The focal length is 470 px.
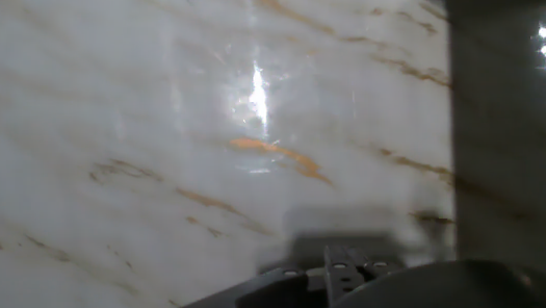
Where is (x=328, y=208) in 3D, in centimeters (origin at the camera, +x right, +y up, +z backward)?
(5.5, -5.5, -47.4)

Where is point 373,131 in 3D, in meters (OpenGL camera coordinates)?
(0.101, 0.023, -0.475)

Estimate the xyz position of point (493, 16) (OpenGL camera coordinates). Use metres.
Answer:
(0.221, 0.138, -0.477)

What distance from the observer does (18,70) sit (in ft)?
1.56

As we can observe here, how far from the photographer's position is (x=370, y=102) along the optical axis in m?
0.47

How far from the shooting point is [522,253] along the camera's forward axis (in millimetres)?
474

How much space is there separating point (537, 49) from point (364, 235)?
253 millimetres

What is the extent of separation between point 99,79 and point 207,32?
0.393 ft

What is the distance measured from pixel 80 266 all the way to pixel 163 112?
176mm

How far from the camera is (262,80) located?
47.6 cm

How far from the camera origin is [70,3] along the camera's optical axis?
47.6cm

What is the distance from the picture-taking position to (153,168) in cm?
47.3

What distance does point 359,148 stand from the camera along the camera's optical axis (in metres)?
0.47

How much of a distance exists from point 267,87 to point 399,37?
142mm

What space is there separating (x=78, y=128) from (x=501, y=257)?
443 millimetres

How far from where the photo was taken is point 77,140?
0.47 metres

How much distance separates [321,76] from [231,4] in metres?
0.12

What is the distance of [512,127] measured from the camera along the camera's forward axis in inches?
18.70
